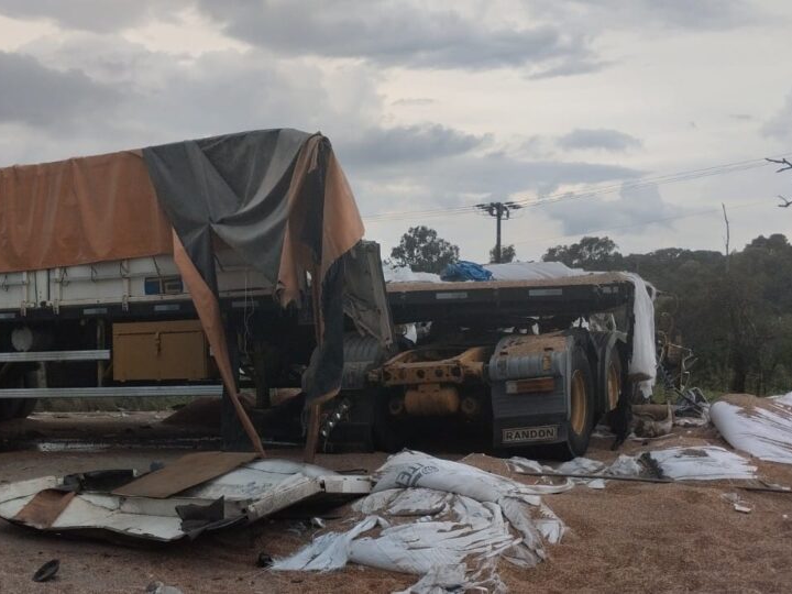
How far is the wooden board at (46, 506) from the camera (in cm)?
727.0
